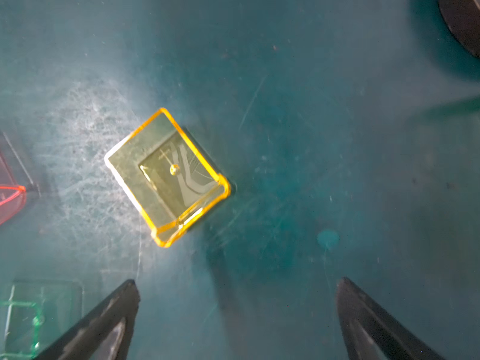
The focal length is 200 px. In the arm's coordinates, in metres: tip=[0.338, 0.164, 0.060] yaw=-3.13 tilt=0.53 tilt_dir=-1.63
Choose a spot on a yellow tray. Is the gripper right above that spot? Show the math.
Yellow tray: at (171, 183)
Where the gripper would land: (231, 257)
Offset right in the image ~ -0.043 m
Offset up in the image ~ 0.049 m
Image right, in the arm's axes = (cos(yaw), sin(yaw)) = (cos(-3.13), sin(-3.13)) = (-1.000, -0.012)
Image up, in the arm's axes = (-sin(yaw), cos(yaw)) = (0.012, -1.000)
Move = offset right * image right + offset up * image up = -0.043 * (-1.000, -0.012) + 0.049 * (0.012, -1.000) = (0.044, -0.048) m
Goal = tip + move = (0.338, 0.164) + (0.044, -0.048) = (0.382, 0.116) m
Length of the move = sqrt(0.044**2 + (-0.048)**2) = 0.065 m
Lined up (within 0.02 m)? 0.065 >= 0.02, so no
